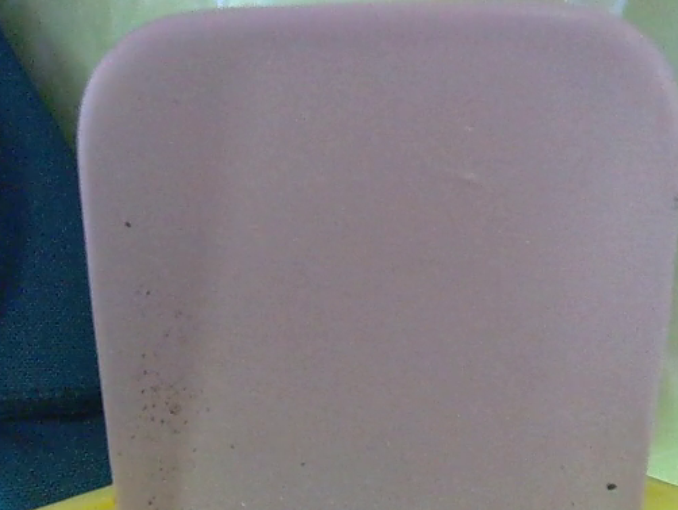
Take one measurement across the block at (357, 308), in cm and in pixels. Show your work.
Real span ≈ 6.6 cm
Edge pixels: (93, 308), (669, 308)
Span in pixels = 669 - 93 = 576 px
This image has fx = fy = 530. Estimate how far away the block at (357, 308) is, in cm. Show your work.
Distance from the camera = focal length * real span / span in pixels = 530 * 6.6 / 576 = 6.1 cm
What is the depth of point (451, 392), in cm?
6.0
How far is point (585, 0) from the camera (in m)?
0.09
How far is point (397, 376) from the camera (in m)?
0.06
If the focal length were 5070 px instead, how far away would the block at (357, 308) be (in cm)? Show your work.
Distance from the camera = focal length * real span / span in pixels = 5070 * 6.6 / 576 = 58.1 cm
